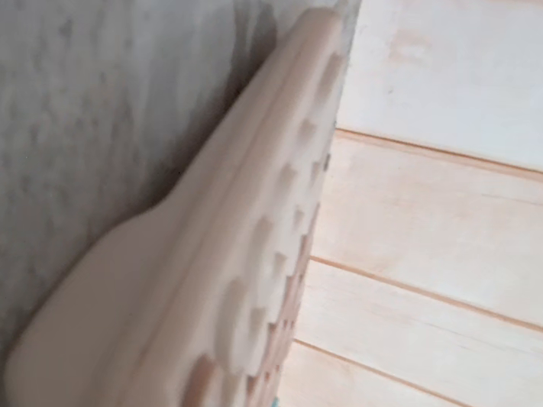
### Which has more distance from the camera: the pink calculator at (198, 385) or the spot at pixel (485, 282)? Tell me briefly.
I'd go with the spot at pixel (485, 282).

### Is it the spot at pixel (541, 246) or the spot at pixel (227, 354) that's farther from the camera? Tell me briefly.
The spot at pixel (541, 246) is farther.

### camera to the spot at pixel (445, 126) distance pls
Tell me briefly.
It's about 245 millimetres away.

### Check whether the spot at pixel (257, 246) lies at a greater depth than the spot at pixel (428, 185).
No

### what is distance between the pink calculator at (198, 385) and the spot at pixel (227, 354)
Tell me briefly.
Close to 13 millimetres.

